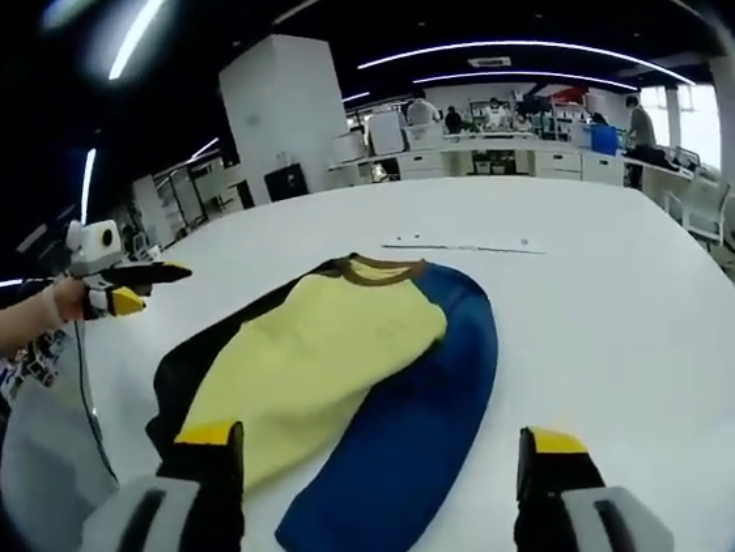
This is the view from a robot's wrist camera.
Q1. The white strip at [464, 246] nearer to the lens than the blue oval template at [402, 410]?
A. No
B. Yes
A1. A.

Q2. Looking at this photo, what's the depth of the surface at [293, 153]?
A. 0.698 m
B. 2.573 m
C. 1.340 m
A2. B.

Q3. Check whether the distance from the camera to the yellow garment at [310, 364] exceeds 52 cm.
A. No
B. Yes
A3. A.

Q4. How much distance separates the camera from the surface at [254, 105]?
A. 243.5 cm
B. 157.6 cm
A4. A.

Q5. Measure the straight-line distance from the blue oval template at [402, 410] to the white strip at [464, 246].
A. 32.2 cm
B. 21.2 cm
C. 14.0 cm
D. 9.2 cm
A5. A.

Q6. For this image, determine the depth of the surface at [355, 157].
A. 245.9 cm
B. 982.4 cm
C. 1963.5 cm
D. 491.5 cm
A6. A.

